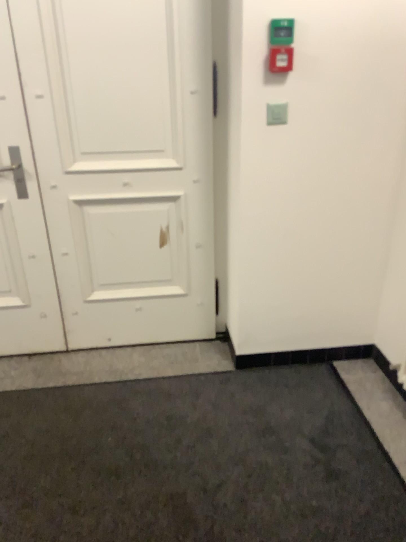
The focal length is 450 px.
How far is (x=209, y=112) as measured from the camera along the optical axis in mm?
2100

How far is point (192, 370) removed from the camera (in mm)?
2373

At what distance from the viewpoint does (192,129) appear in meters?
2.12

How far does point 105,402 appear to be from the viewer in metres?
2.15

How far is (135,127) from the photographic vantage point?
2100 millimetres

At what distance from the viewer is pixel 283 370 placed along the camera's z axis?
234 centimetres

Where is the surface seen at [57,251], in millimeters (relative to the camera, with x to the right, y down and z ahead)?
(-746, -67, 2303)

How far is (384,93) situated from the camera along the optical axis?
187 cm

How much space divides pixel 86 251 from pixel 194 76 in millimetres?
1014

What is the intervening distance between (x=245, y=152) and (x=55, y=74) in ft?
2.98

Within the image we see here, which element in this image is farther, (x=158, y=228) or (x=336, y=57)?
(x=158, y=228)

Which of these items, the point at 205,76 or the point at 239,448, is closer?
the point at 239,448

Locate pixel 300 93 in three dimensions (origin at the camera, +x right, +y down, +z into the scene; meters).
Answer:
(0.40, -0.70, 1.83)

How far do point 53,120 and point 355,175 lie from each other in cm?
139

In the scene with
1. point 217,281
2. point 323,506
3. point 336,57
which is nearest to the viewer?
point 323,506

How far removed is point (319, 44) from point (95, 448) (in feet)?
6.17

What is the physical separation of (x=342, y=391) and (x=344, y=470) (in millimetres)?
478

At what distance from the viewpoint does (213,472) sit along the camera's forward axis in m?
1.76

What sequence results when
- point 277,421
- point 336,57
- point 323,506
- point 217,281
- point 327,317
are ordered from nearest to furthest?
point 323,506 < point 336,57 < point 277,421 < point 327,317 < point 217,281

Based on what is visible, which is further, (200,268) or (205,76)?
(200,268)

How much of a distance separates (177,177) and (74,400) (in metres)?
1.19

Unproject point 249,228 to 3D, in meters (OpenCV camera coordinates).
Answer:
(0.22, -0.17, 2.07)

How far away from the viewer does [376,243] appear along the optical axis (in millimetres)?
2148
